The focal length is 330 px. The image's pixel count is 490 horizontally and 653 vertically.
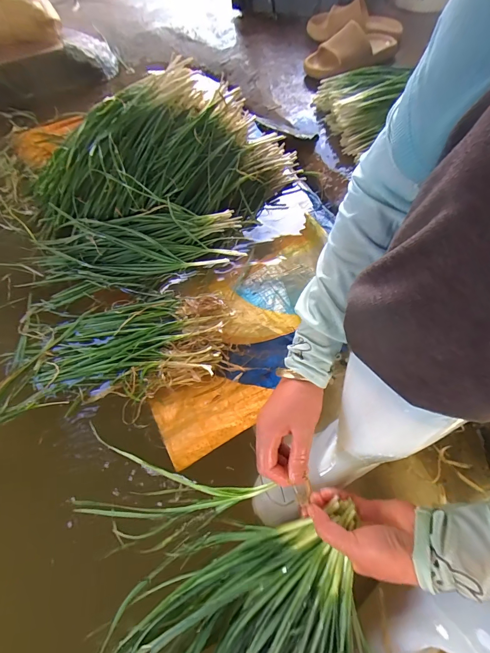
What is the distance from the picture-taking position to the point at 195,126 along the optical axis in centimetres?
62.5

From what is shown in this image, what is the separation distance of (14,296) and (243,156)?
0.511 m

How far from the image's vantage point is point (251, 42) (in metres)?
0.964

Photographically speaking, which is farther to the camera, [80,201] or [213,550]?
[80,201]

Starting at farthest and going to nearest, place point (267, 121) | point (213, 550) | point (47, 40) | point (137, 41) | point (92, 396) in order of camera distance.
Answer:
1. point (137, 41)
2. point (47, 40)
3. point (267, 121)
4. point (92, 396)
5. point (213, 550)

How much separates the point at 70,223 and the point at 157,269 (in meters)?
0.199

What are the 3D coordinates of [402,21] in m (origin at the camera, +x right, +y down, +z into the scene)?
(0.415, -0.807, 0.871)

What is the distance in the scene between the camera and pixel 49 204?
26.12 inches

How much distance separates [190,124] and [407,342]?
629 mm

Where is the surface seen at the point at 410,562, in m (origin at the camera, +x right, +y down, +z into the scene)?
(0.146, 0.209, 0.291)

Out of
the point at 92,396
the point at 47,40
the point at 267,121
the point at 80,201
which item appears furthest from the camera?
the point at 47,40

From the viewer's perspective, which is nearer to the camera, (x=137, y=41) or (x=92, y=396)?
(x=92, y=396)

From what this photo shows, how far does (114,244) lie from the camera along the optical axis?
24.28 inches

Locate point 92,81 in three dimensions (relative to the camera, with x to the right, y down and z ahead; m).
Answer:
(-0.446, -0.717, 0.961)

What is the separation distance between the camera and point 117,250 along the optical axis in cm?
61.6

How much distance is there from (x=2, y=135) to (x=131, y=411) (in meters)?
0.919

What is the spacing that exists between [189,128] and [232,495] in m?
0.636

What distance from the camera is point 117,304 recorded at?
0.571m

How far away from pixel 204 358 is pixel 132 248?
261mm

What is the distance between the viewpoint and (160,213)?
61.3 cm

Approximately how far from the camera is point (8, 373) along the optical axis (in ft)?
1.702

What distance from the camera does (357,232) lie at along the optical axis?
33.1cm

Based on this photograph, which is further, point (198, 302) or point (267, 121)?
point (267, 121)
